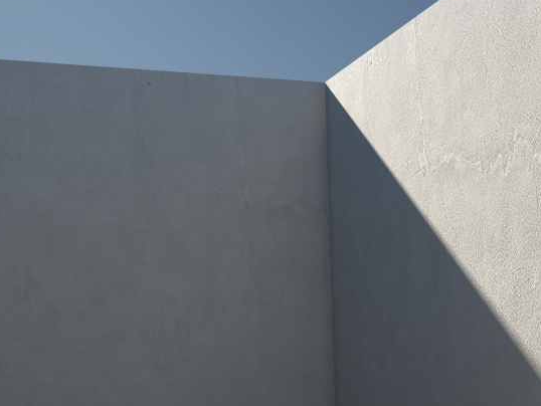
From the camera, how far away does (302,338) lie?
5711 millimetres

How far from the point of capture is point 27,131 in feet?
17.6

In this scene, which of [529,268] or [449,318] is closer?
[529,268]

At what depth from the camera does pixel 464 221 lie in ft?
14.1

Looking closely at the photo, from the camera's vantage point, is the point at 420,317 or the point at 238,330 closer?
the point at 420,317

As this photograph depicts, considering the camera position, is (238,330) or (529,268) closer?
(529,268)

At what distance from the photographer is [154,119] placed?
5.61 metres

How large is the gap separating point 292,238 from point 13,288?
1759 mm

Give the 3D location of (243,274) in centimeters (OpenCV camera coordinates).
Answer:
(-17, 45, 565)

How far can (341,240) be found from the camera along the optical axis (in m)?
5.69

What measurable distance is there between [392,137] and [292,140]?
996mm

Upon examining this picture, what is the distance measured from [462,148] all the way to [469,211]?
31 cm

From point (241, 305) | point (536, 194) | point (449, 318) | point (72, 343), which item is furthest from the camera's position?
point (241, 305)

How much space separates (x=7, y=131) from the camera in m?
5.32

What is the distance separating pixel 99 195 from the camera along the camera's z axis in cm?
543

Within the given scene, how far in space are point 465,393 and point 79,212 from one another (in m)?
2.53

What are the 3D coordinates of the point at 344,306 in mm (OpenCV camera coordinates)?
(470, 651, 5619)

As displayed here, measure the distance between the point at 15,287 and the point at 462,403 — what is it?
2646mm

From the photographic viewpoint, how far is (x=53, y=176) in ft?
17.6

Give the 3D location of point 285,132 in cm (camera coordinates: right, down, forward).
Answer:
(10, -45, 588)

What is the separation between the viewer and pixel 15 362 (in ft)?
16.8

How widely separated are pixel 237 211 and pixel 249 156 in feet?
1.20

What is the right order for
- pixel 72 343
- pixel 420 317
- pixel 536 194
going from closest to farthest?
1. pixel 536 194
2. pixel 420 317
3. pixel 72 343
